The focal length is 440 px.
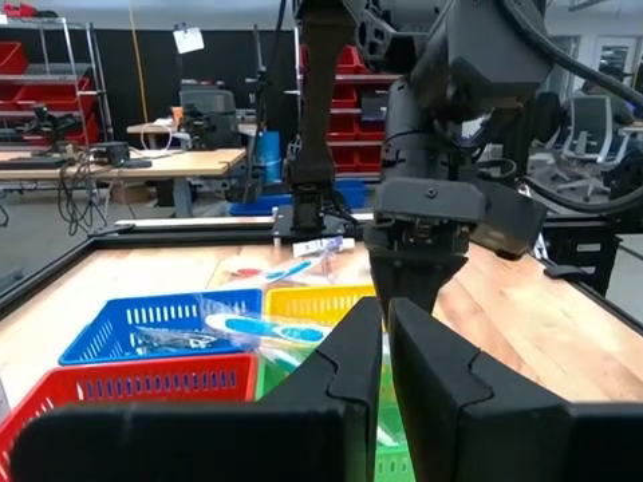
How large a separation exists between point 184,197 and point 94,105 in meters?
1.72

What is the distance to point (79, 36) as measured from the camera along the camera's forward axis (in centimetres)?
342.2

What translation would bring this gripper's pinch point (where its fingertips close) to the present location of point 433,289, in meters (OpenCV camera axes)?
(0.051, 0.009, 0.150)

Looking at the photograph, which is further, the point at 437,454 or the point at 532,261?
the point at 532,261

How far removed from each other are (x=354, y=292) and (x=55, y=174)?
7.106ft

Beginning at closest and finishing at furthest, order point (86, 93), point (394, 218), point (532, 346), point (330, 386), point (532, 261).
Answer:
point (330, 386) → point (394, 218) → point (532, 346) → point (532, 261) → point (86, 93)

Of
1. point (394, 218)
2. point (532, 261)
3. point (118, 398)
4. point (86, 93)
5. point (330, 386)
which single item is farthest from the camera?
point (86, 93)

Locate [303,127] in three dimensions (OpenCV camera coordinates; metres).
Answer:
(-0.026, -0.168, 0.648)

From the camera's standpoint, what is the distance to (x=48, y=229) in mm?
3735

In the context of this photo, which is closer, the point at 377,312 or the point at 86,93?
the point at 377,312

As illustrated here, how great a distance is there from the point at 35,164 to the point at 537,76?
2.55m

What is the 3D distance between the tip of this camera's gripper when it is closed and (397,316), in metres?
0.01

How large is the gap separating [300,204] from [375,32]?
0.46 meters

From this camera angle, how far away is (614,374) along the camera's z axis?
0.38 metres

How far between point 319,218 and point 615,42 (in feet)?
14.40

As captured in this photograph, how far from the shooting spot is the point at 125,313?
16.89 inches

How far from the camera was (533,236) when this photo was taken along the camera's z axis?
27.8 cm

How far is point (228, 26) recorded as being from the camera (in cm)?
349.1

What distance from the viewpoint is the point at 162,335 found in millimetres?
427

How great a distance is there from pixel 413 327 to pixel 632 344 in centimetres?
46.5

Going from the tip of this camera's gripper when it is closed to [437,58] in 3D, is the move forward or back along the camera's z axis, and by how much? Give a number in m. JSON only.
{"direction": "forward", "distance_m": 0.138}

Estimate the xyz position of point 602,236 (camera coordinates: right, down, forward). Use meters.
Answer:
(0.517, -0.009, 0.765)

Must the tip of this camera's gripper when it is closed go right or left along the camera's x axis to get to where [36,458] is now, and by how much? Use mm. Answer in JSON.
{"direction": "left", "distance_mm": 40}

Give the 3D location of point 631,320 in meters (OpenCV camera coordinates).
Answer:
(0.351, 0.090, 0.466)

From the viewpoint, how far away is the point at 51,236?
11.739 ft

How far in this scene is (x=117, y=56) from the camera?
346.6cm

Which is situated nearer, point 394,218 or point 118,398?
point 394,218
